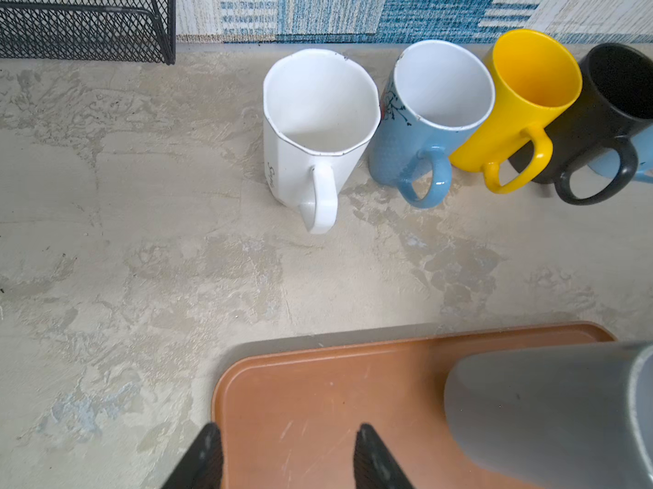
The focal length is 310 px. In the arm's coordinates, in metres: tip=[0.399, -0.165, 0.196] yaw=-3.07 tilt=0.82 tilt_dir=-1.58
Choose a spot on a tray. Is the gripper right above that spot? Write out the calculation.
Tray: at (291, 406)
Where the gripper would land: (269, 409)
Error right in the picture ≈ 0.019 m
Error up in the picture ≈ 0.001 m
Picture right, in the arm's axes = (cos(yaw), sin(yaw)) = (cos(-3.07), sin(-3.07)) = (-0.997, -0.072)
Picture up, in the arm's axes = (-sin(yaw), cos(yaw)) = (0.072, -0.997)
Move = error right × picture right + error up × picture up = 0.019 × (-0.997, -0.072) + 0.001 × (0.072, -0.997) = (-0.019, -0.002) m
New position = tip + move = (0.399, -0.165) + (-0.019, -0.002) = (0.380, -0.167) m
Length of the move = √((-0.019)² + (-0.002)²) = 0.019 m
Lined up (within 0.02 m)? 0.019 < 0.02, so yes
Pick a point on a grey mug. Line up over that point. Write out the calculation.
Grey mug: at (614, 423)
Where the gripper would land: (269, 409)
Error right in the picture ≈ 0.147 m
Error up in the picture ≈ 0.000 m
Picture right, in the arm's axes = (cos(yaw), sin(yaw)) = (cos(-3.07), sin(-3.07)) = (-0.997, -0.072)
Picture up, in the arm's axes = (-sin(yaw), cos(yaw)) = (0.072, -0.997)
Move = error right × picture right + error up × picture up = 0.147 × (-0.997, -0.072) + 0.000 × (0.072, -0.997) = (-0.147, -0.011) m
New position = tip + move = (0.399, -0.165) + (-0.147, -0.011) = (0.252, -0.176) m
Length of the move = √((-0.147)² + (-0.011)²) = 0.147 m
Already lined up (within 0.02 m)? 0.147 ≥ 0.02, so no
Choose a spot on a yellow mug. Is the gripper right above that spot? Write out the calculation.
Yellow mug: at (534, 70)
Where the gripper would land: (269, 409)
Error right in the picture ≈ 0.239 m
Error up in the picture ≈ 0.274 m
Picture right, in the arm's axes = (cos(yaw), sin(yaw)) = (cos(-3.07), sin(-3.07)) = (-0.997, -0.072)
Picture up, in the arm's axes = (-sin(yaw), cos(yaw)) = (0.072, -0.997)
Move = error right × picture right + error up × picture up = 0.239 × (-0.997, -0.072) + 0.274 × (0.072, -0.997) = (-0.219, -0.290) m
New position = tip + move = (0.399, -0.165) + (-0.219, -0.290) = (0.180, -0.455) m
Length of the move = √((-0.219)² + (-0.290)²) = 0.363 m
Lined up (within 0.02 m)? 0.363 ≥ 0.02, so no
